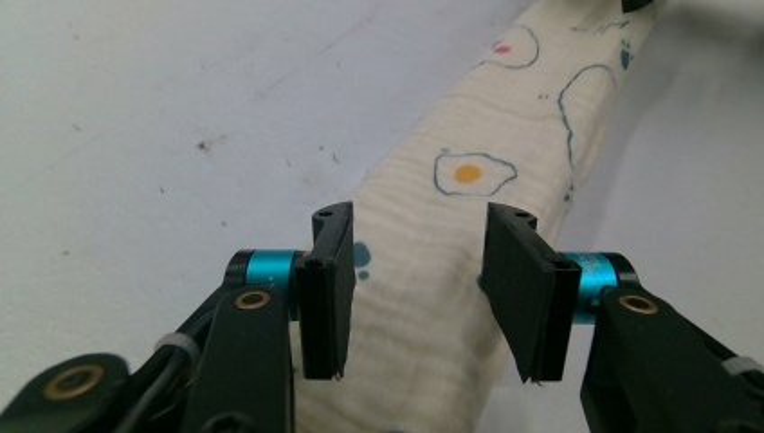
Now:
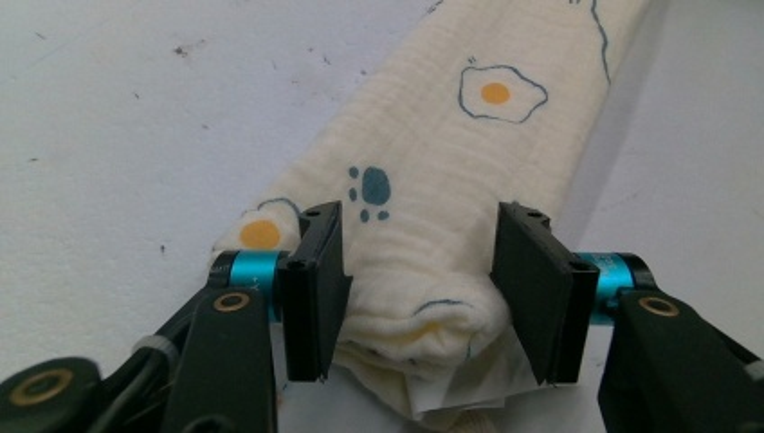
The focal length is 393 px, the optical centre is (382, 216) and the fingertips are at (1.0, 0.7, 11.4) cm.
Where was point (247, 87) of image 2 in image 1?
[263, 185]
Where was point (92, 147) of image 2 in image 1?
[120, 241]
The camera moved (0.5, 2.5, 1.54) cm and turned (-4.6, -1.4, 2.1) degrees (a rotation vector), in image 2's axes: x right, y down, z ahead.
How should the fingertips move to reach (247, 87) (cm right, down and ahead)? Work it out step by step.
Same point in image 1: (263, 185)
Lens distortion: small
With the camera's turn undone = (263, 185) rotated by (4.6, 1.4, -2.1) degrees = (271, 158)
Shift in y = 158 - 87 = 71 px
Pixels from centre = 158 - 216 = -58 px
Depth = (focal length × move down - pixels from centre × move ahead) / shift = (393 × 2.5 - (-58) × 1.54) / 71 = (982.5 - (-89.32)) / 71 = 1071.82 / 71 = 15.1 cm
Right of the camera = (x - centre x) × depth / focal length = (247 - 382) × 15.1 / 393 = -5.2 cm
Down from the camera = (y - centre y) × depth / focal length = (87 - 216) × 15.1 / 393 = -5.0 cm
From the fingertips = (right, down, depth) - fingertips = (-5.2, -5.0, 15.1) - (1.0, 0.7, 11.4) = (-6.2, -5.7, 3.7) cm
If I closed now, would that point be between the fingertips? no
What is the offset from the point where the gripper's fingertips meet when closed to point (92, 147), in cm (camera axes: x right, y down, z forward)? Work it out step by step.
Same point in image 1: (120, 241)
Lens distortion: small
With the camera's turn undone = (120, 241) rotated by (4.6, 1.4, -2.1) degrees = (135, 219)
Shift in y = 219 - 147 = 72 px
Pixels from centre = 219 - 216 = 3 px
Depth = (focal length × move down - pixels from centre × move ahead) / shift = (393 × 2.5 - 3 × 1.54) / 72 = (982.5 - 4.62) / 72 = 977.88 / 72 = 13.6 cm
Right of the camera ≈ -10.2 cm
Down from the camera ≈ -2.4 cm
From the fingertips = (right, down, depth) - fingertips = (-10.2, -2.4, 13.6) - (1.0, 0.7, 11.4) = (-11.2, -3.1, 2.2) cm
If I closed now, would that point be between the fingertips? no
